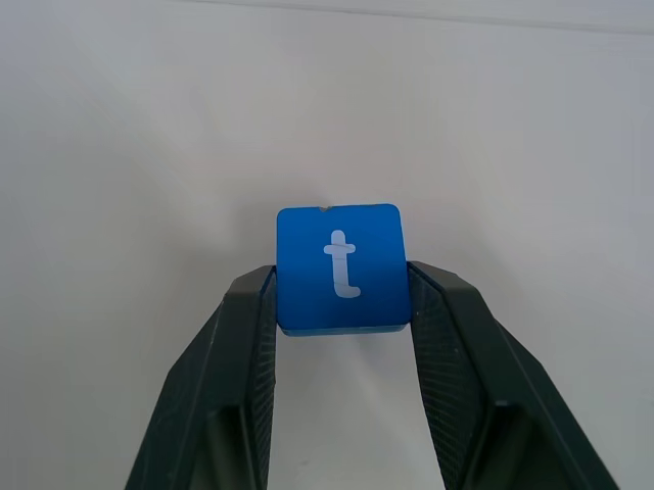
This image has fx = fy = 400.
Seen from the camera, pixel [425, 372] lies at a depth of 3in.
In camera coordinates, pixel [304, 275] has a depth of 4in.
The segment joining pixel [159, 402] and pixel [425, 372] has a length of 2in.
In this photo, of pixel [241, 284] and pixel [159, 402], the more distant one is pixel [241, 284].
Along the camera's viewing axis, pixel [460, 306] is 3in out.
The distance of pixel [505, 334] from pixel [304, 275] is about 2in.
